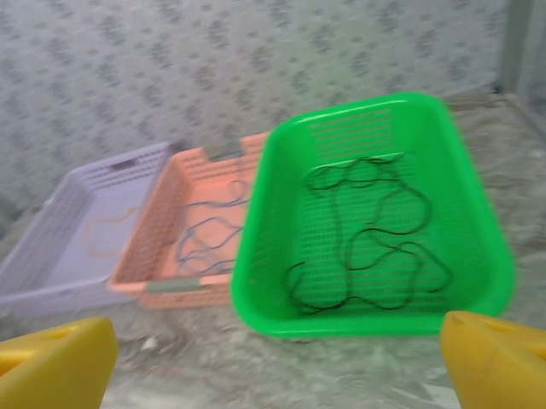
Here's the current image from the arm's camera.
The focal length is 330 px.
Input: How far is the green basket at 372,236 from where the fingertips are? A rough figure will do.
Output: 15in
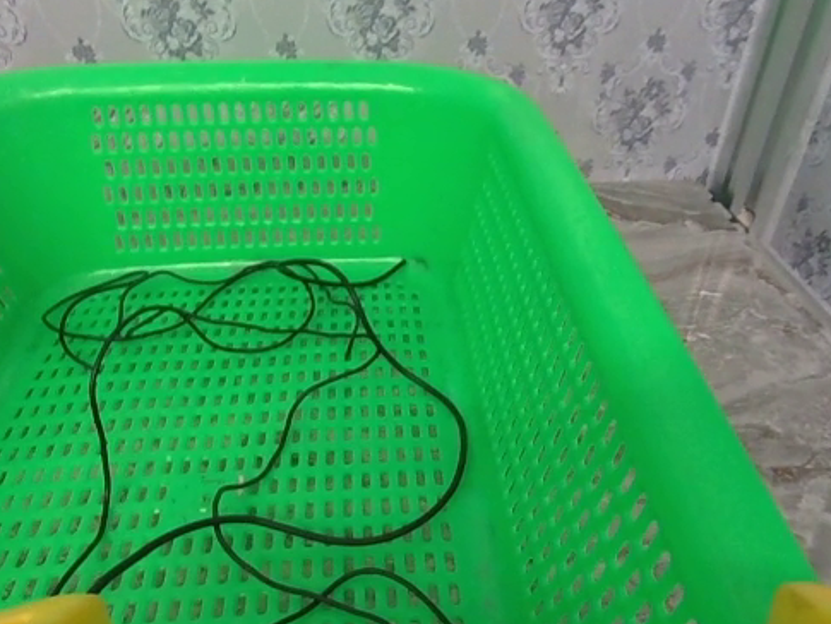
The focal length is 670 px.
Input: How far is the green basket at 345,158 from where the fingertips are? A rough figure will do.
Output: 10in
